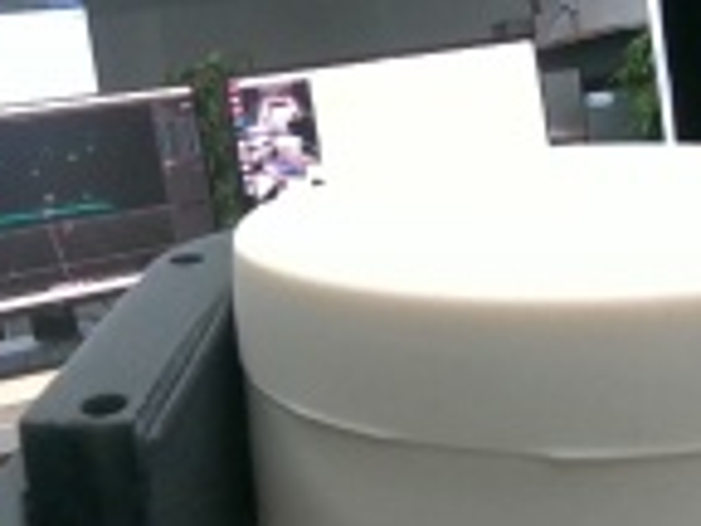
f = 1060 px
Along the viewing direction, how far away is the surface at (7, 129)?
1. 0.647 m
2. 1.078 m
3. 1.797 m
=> 3
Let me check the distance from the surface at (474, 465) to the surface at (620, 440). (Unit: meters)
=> 0.010 m
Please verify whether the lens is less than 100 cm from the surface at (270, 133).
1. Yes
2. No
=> 2
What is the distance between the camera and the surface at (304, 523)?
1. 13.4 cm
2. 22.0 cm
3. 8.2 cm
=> 3
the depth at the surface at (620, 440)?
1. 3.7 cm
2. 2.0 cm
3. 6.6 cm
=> 3
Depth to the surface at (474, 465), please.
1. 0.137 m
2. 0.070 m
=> 2
